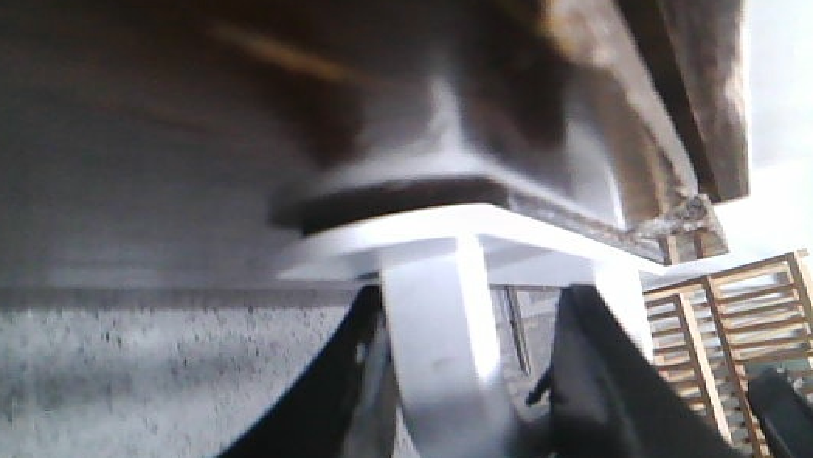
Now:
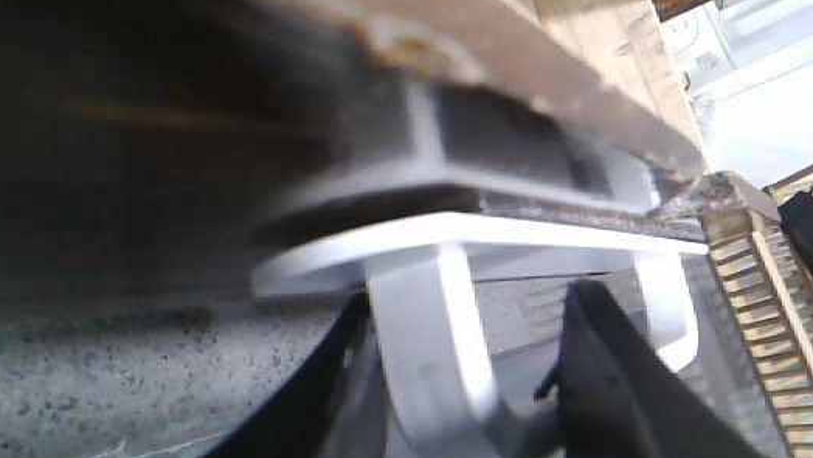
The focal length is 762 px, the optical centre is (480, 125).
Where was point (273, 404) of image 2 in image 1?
on the gripper
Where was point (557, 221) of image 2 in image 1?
moved
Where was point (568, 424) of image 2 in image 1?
on the gripper
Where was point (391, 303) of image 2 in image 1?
moved
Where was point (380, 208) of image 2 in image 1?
moved
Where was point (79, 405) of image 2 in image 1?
out of view
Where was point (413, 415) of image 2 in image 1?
moved
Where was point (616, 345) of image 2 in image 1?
on the gripper
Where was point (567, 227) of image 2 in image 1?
moved
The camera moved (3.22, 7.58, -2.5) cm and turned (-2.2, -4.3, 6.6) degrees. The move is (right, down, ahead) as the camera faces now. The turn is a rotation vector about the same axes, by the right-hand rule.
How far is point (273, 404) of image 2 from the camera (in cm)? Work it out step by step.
Same point in image 1: it moves with the camera, so can't triangulate
Estimated depth ~ 8.0 cm
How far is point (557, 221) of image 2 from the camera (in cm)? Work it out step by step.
Same point in image 1: it moved, so can't triangulate
Estimated depth ~ 12.2 cm
